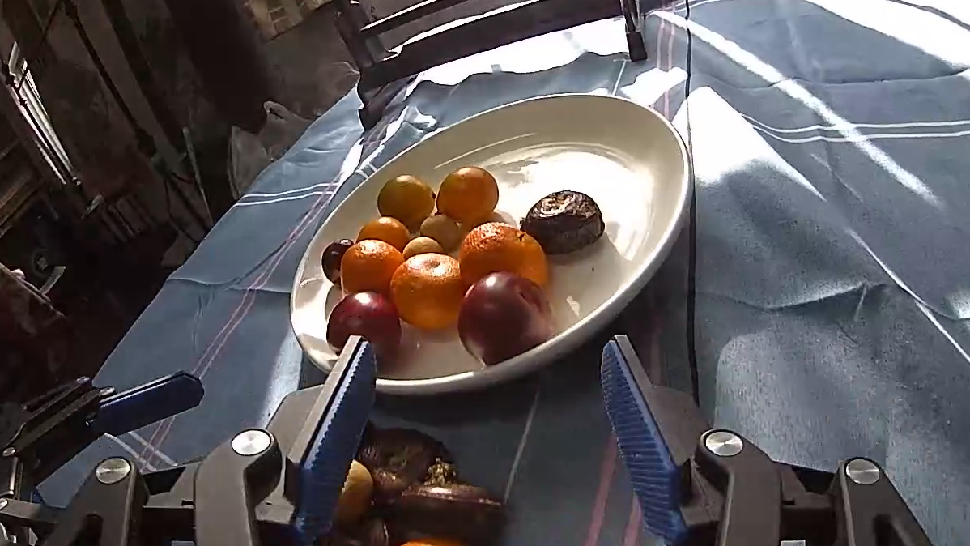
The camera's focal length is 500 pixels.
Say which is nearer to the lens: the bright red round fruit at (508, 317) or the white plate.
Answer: The bright red round fruit.
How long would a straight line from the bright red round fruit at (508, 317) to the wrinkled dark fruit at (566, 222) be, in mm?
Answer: Approx. 73 millimeters.
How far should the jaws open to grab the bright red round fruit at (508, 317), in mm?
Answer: Approx. 40 millimeters.
